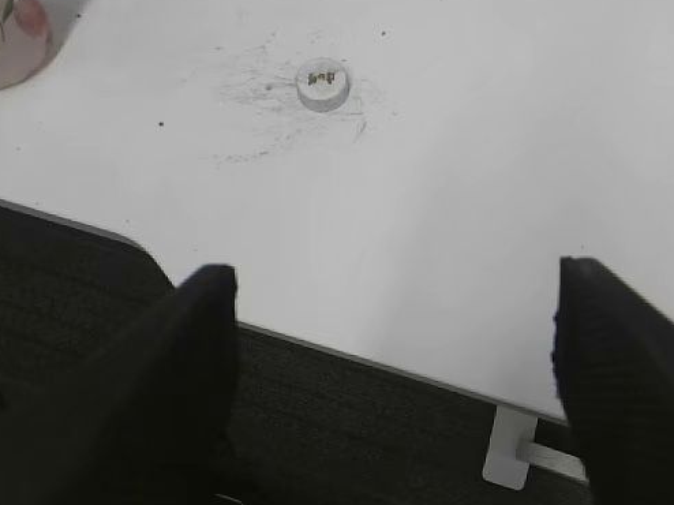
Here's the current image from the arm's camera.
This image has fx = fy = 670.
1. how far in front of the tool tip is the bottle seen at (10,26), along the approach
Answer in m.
0.258
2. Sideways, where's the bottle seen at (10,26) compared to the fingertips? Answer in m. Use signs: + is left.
+0.199
